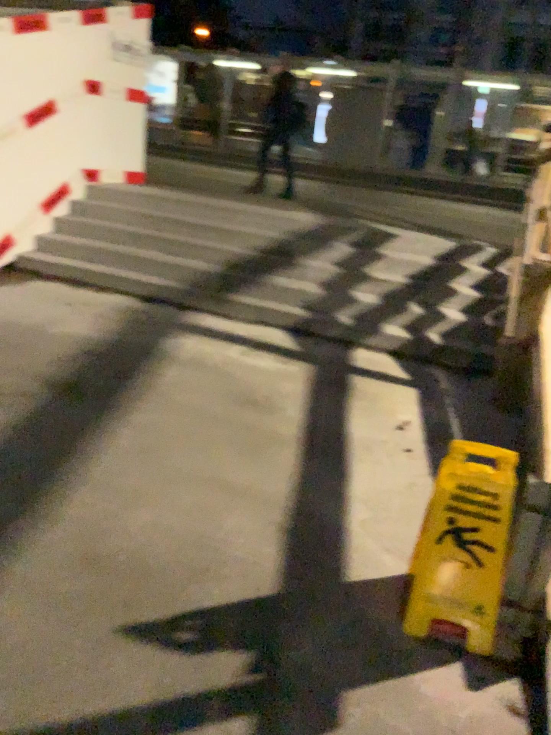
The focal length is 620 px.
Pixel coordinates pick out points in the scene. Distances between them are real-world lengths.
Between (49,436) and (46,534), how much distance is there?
800 millimetres

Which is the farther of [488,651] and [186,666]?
[488,651]

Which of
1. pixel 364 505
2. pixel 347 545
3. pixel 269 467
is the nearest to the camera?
pixel 347 545

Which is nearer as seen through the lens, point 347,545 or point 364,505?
point 347,545

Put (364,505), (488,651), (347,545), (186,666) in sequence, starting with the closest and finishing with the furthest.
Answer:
(186,666), (488,651), (347,545), (364,505)

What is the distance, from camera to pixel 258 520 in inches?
99.6

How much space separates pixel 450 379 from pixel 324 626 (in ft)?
9.69

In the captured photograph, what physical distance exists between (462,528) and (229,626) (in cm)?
80

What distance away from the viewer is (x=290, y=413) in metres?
3.66

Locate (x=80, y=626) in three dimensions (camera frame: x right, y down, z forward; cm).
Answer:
(-58, 80, 186)

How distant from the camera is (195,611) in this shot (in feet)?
6.44

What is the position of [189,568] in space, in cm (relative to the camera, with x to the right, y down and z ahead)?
(-30, 73, 216)

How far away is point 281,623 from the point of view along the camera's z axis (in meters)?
1.97

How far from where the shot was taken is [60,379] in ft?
12.1

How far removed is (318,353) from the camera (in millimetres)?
4918

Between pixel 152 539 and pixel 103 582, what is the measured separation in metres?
0.28

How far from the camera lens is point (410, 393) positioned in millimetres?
4234

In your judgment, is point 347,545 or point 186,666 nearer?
point 186,666

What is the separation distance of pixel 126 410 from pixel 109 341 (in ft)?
4.12

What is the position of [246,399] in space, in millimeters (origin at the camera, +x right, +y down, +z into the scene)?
(-170, 243, 3787)

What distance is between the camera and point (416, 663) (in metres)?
1.88

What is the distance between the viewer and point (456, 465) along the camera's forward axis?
204 centimetres

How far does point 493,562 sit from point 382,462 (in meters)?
1.21
